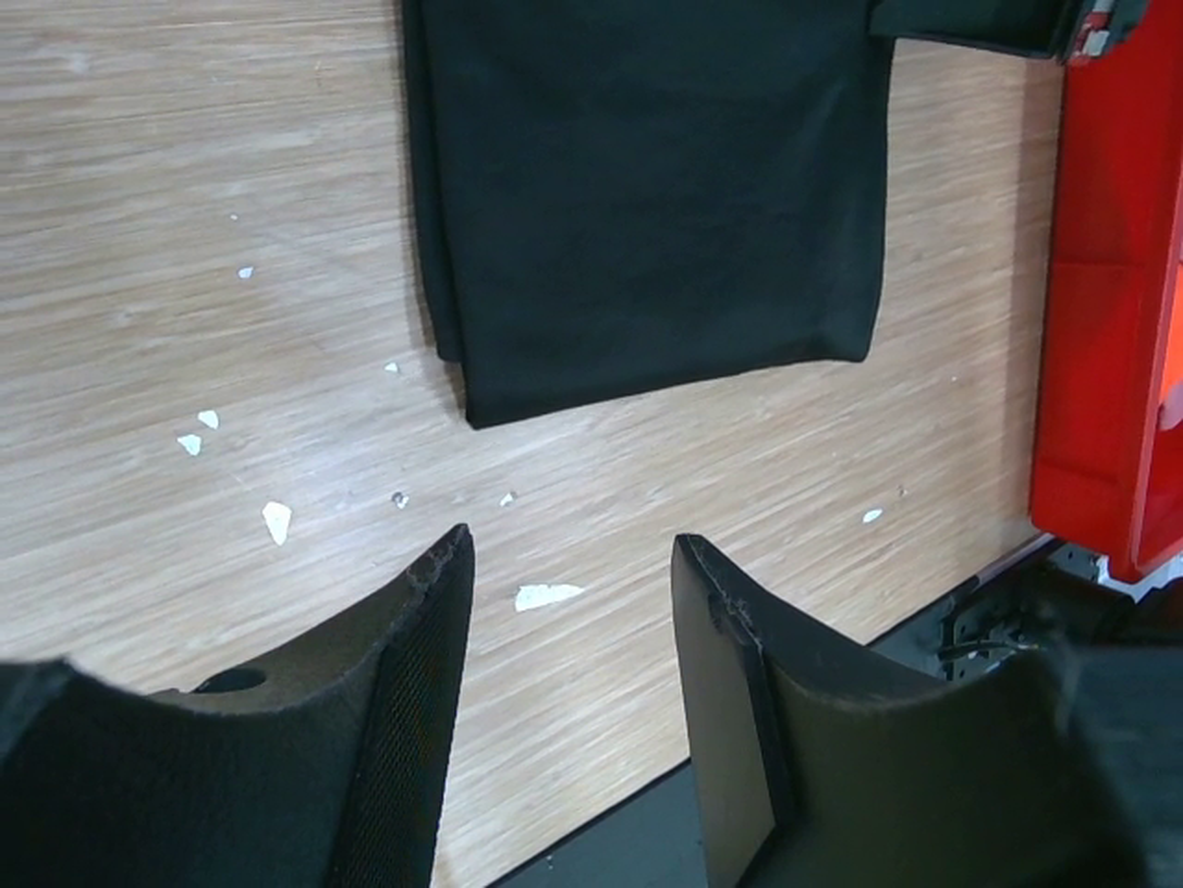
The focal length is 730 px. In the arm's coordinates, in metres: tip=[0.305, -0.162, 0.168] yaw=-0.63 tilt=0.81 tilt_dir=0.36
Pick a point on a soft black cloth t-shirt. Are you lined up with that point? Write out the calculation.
Soft black cloth t-shirt: at (651, 176)
Spot straight below the gripper: (378, 416)
Offset right in the image ≈ 0.115 m
Offset up in the image ≈ 0.094 m
Image right, in the arm's axes = (cos(yaw), sin(yaw)) = (cos(-0.63), sin(-0.63)) = (0.808, -0.589)
Image up, in the arm's axes = (-sin(yaw), cos(yaw)) = (0.589, 0.808)
Move = offset right * image right + offset up * image up = 0.115 * (0.808, -0.589) + 0.094 * (0.589, 0.808) = (0.148, 0.008) m
New position = tip + move = (0.305, -0.162) + (0.148, 0.008) = (0.453, -0.154) m
Distance to move = sqrt(0.148^2 + 0.008^2) = 0.148 m
Lined up (within 0.02 m)? 0.148 >= 0.02, so no
